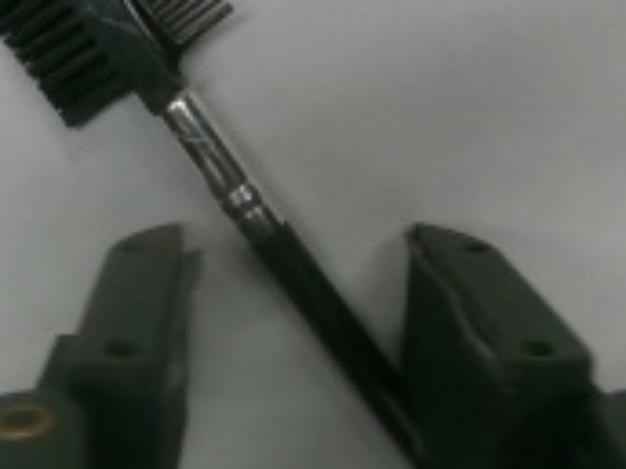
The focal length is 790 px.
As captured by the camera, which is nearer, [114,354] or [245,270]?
[114,354]

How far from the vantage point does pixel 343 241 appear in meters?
0.106

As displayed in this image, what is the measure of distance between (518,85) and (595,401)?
48 mm

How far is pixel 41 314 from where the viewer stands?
10.3 centimetres

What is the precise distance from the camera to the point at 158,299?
0.077 metres

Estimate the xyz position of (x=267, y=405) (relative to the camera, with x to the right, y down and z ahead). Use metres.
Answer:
(-0.007, 0.024, 0.110)

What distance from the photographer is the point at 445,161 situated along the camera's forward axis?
10.6cm

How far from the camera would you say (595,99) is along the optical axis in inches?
4.20

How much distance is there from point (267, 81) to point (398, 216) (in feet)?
0.081

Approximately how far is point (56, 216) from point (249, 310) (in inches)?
1.13

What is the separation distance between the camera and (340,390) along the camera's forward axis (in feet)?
0.362

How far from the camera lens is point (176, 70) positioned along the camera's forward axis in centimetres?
9.7

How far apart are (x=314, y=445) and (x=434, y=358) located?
3.4 centimetres

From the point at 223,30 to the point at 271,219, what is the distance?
0.025 m

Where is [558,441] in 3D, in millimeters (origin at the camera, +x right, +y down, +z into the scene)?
(21, 18, 72)

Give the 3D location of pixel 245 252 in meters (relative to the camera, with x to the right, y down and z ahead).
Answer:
(-0.009, 0.002, 0.105)

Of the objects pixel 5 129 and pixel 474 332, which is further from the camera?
pixel 5 129

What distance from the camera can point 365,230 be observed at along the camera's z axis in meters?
0.107

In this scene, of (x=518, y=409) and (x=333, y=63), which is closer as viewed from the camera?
(x=518, y=409)

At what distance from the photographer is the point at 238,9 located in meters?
0.099

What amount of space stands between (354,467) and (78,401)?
2.22 inches
